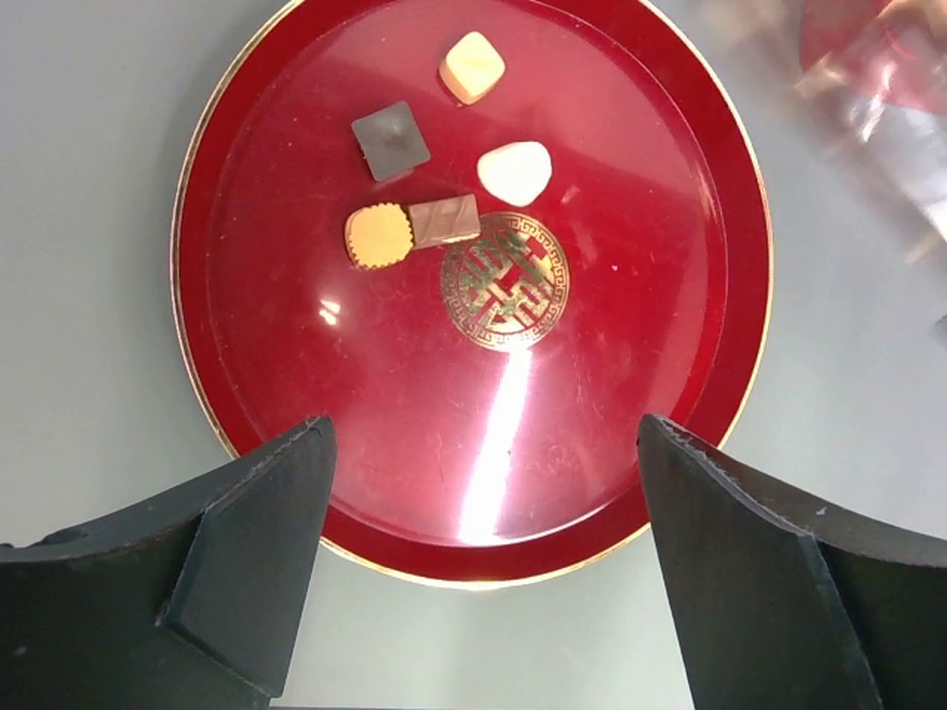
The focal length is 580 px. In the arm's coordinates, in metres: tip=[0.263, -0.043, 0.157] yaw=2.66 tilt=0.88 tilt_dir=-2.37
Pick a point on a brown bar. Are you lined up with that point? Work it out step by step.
Brown bar: at (449, 221)
Where the gripper would land if lowered straight down: (387, 381)
Gap right in the image ≈ 0.026 m
Gap up in the image ≈ 0.075 m
Image right, in the arm's axes = (cos(yaw), sin(yaw)) = (cos(2.66), sin(2.66)) = (-0.886, 0.463)
Image up, in the arm's axes = (-sin(yaw), cos(yaw)) = (-0.463, -0.886)
Move = gap right × image right + gap up × image up = 0.026 × (-0.886, 0.463) + 0.075 × (-0.463, -0.886) = (-0.058, -0.054) m
Goal = tip + move = (0.263, -0.043) + (-0.058, -0.054) = (0.205, -0.097) m
Distance to move = √((-0.058)² + (-0.054)²) = 0.079 m
Lined up (within 0.02 m)? 0.079 ≥ 0.02, so no
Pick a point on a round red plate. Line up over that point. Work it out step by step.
Round red plate: at (489, 462)
Where the gripper would land if lowered straight down: (387, 381)
Gap right in the image ≈ 0.054 m
Gap up in the image ≈ -0.044 m
Image right, in the arm's axes = (cos(yaw), sin(yaw)) = (cos(2.66), sin(2.66)) = (-0.886, 0.463)
Image up, in the arm's axes = (-sin(yaw), cos(yaw)) = (-0.463, -0.886)
Move = gap right × image right + gap up × image up = 0.054 × (-0.886, 0.463) + (-0.044) × (-0.463, -0.886) = (-0.027, 0.064) m
Goal = tip + move = (0.263, -0.043) + (-0.027, 0.064) = (0.236, 0.021) m
Distance to move = √((-0.027)² + 0.064²) = 0.069 m
Lined up before the move (within 0.02 m)? 0.069 ≥ 0.02, so no
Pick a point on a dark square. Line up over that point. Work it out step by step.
Dark square: at (389, 136)
Where the gripper would land if lowered straight down: (387, 381)
Gap right in the image ≈ -0.002 m
Gap up in the image ≈ 0.110 m
Image right, in the arm's axes = (cos(yaw), sin(yaw)) = (cos(2.66), sin(2.66)) = (-0.886, 0.463)
Image up, in the arm's axes = (-sin(yaw), cos(yaw)) = (-0.463, -0.886)
Move = gap right × image right + gap up × image up = -0.002 × (-0.886, 0.463) + 0.110 × (-0.463, -0.886) = (-0.049, -0.098) m
Goal = tip + move = (0.263, -0.043) + (-0.049, -0.098) = (0.214, -0.141) m
Distance to move = √((-0.049)² + (-0.098)²) = 0.110 m
Lined up before the move (within 0.02 m)? 0.110 ≥ 0.02, so no
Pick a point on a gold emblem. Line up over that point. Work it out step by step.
Gold emblem: at (505, 280)
Where the gripper would land if lowered straight down: (387, 381)
Gap right in the image ≈ 0.061 m
Gap up in the image ≈ 0.050 m
Image right, in the arm's axes = (cos(yaw), sin(yaw)) = (cos(2.66), sin(2.66)) = (-0.886, 0.463)
Image up, in the arm's axes = (-sin(yaw), cos(yaw)) = (-0.463, -0.886)
Move = gap right × image right + gap up × image up = 0.061 × (-0.886, 0.463) + 0.050 × (-0.463, -0.886) = (-0.077, -0.016) m
Goal = tip + move = (0.263, -0.043) + (-0.077, -0.016) = (0.186, -0.059) m
Distance to move = √((-0.077)² + (-0.016)²) = 0.079 m
Lined up before the move (within 0.02 m)? 0.079 ≥ 0.02, so no
